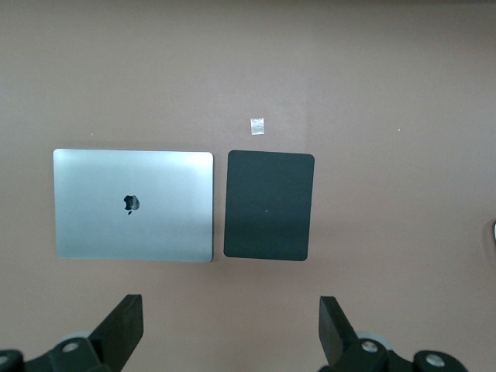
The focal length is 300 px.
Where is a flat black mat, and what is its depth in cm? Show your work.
Position in the image: (269, 204)
Endpoints: (265, 259), (271, 152)
Size in pixels = √((271 − 265)² + (259 − 152)²) = 107 px
Actual size ≈ 20.6 cm
Depth = focal length × actual size / size in pixels = 300 × 20.6 / 107 = 57.8 cm
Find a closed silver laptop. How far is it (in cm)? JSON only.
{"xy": [133, 204], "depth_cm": 57.2}
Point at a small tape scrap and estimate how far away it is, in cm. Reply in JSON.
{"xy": [257, 126], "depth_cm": 56.3}
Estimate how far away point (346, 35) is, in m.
0.544
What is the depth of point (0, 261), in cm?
59.7
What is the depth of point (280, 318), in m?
0.595
